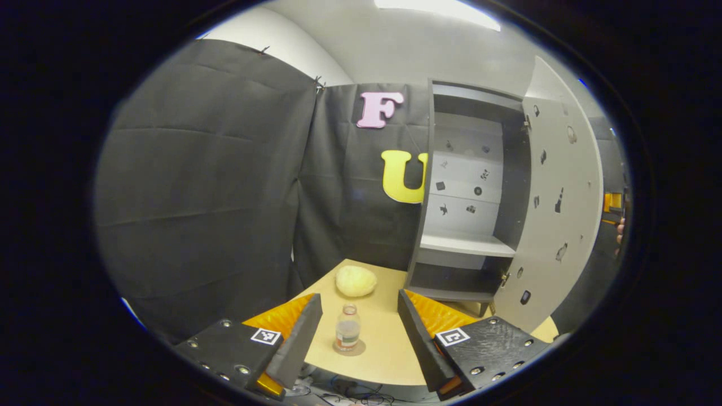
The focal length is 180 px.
Query: Estimate the camera's range to the grey cabinet at column 468, row 225. Roughly is fine.
Result: The camera is separated from the grey cabinet at column 468, row 225 by 0.75 m.
Query: Estimate the camera's range to pixel column 422, row 79. Roughly is fine.
Result: The camera is separated from pixel column 422, row 79 by 1.89 m.
Query: Estimate the camera's range to pixel column 403, row 177. Roughly is fine.
Result: The camera is separated from pixel column 403, row 177 by 0.99 m.
Query: Estimate the camera's range to pixel column 249, row 243. Roughly is fine.
Result: The camera is separated from pixel column 249, row 243 by 0.87 m.
